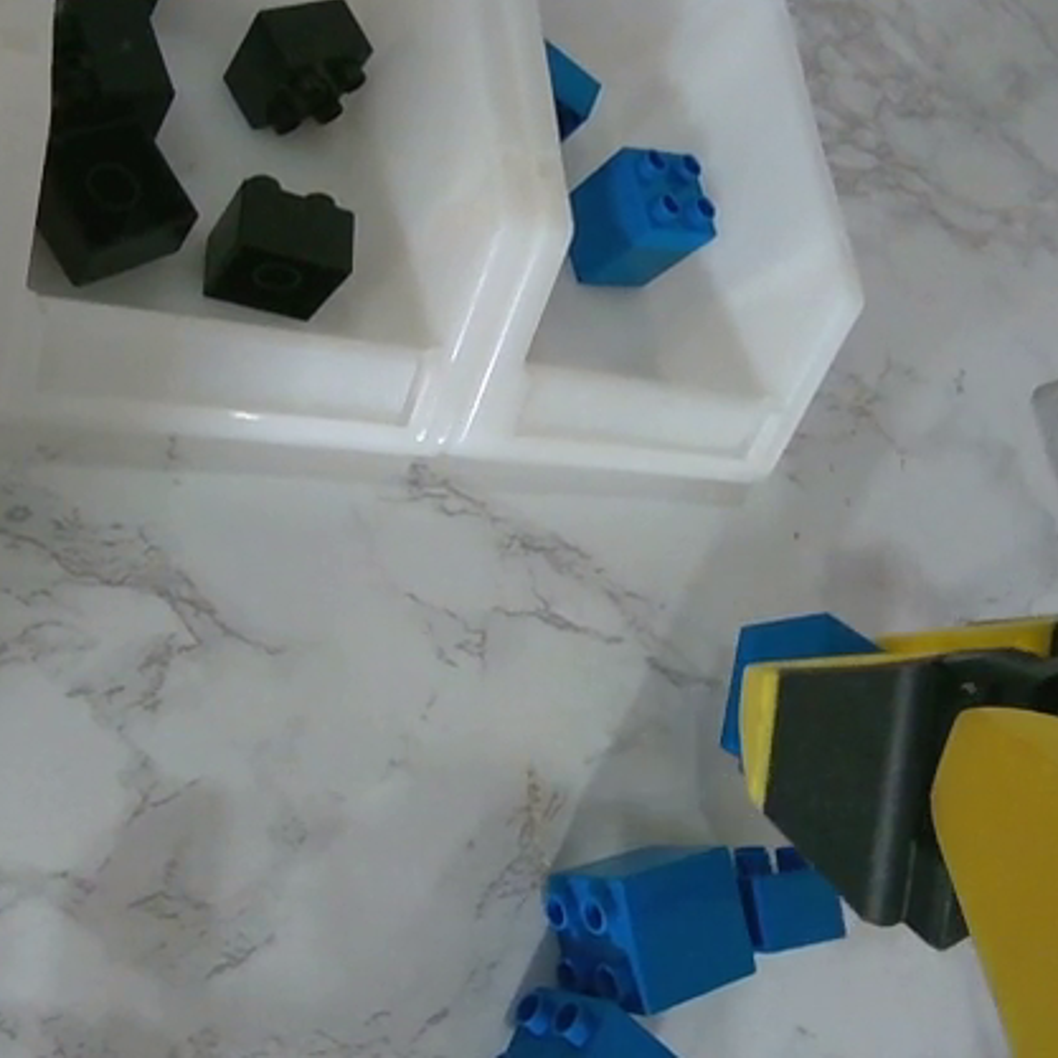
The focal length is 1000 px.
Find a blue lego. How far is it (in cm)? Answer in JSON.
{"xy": [650, 924], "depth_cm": 24.4}
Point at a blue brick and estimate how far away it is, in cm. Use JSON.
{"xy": [792, 907], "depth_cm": 26.7}
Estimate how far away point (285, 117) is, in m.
0.293
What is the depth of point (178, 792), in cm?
23.1
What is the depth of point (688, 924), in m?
0.249
